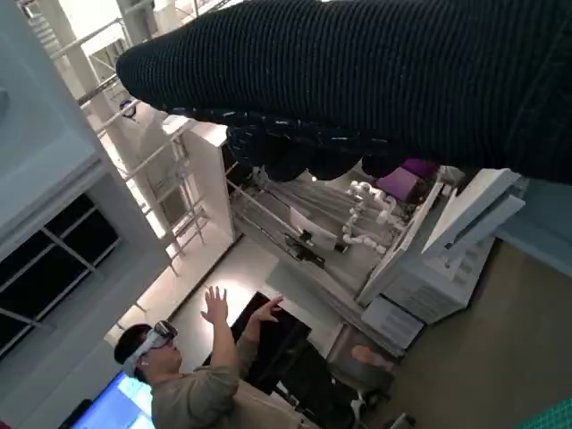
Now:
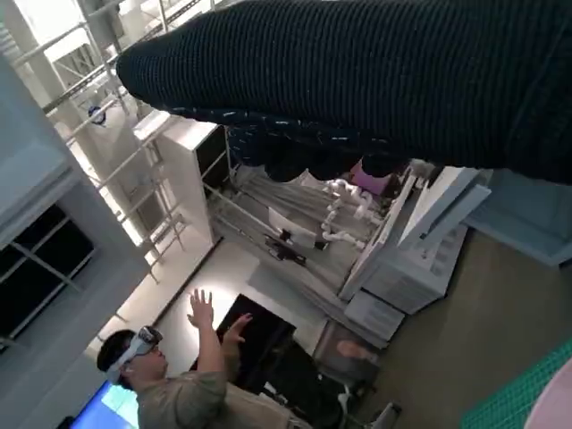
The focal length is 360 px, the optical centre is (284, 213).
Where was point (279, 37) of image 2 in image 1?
moved
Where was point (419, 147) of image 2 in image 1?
on the gripper
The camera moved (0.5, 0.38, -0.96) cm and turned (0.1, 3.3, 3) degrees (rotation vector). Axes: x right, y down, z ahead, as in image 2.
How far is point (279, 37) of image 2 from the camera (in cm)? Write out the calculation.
Same point in image 1: it moved, so can't triangulate
Depth ≈ 7.3 cm
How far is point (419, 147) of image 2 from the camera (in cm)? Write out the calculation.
Same point in image 1: it moves with the camera, so can't triangulate
Depth ≈ 7.2 cm
